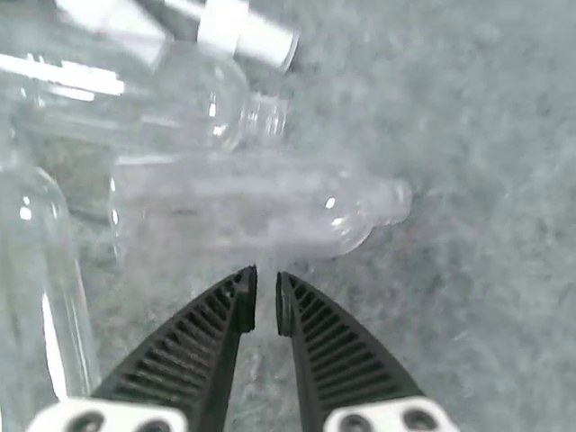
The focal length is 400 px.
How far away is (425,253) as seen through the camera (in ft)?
0.608

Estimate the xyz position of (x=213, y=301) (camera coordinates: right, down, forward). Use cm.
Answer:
(-2.4, 2.4, 11.5)

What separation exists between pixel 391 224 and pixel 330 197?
31 mm

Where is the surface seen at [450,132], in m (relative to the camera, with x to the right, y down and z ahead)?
(0.077, -0.042, 0.204)

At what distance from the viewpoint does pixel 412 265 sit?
18.3 centimetres

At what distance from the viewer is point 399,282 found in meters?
0.179

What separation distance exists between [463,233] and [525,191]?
4.4 cm

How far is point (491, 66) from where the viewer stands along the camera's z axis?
22.1 cm

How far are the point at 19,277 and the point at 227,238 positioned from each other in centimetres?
7.7

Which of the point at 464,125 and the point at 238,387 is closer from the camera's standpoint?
the point at 238,387

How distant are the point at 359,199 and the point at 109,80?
12.0 cm

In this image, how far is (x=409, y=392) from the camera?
0.084 m

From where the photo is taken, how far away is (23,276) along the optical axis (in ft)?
0.495

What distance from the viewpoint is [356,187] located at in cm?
18.6

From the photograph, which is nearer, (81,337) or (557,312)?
(81,337)

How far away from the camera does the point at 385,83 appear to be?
20.3 centimetres

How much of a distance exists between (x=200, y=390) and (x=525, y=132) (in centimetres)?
20.8

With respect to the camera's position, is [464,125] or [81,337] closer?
[81,337]

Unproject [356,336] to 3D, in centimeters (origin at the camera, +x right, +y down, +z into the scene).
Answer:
(1.5, 3.0, 10.1)

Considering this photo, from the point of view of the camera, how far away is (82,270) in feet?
0.509
